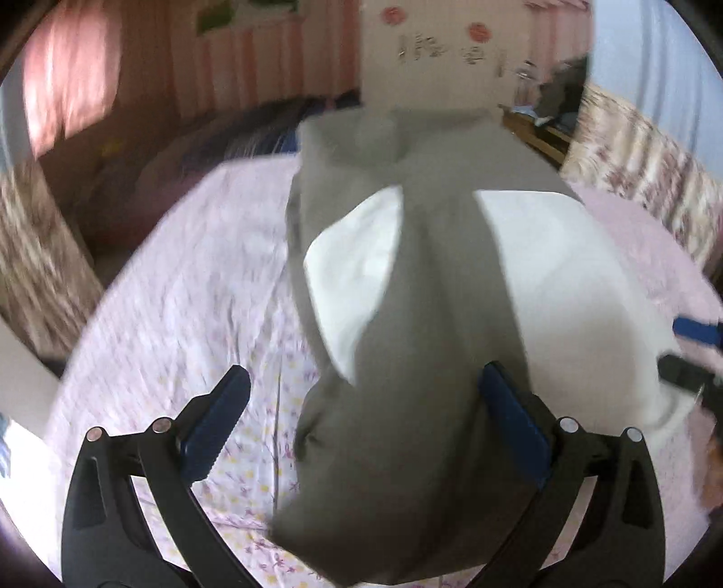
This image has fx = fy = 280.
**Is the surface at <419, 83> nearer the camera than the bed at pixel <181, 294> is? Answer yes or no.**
No.

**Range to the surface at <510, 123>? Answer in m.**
I'd estimate 1.509m.

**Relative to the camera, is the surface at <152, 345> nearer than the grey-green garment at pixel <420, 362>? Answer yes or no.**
No.

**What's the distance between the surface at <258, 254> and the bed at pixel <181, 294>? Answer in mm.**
That's roughly 78mm.

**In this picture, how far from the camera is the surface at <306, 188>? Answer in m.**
The depth is 0.161m.

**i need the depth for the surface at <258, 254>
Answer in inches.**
The depth is 9.3in.

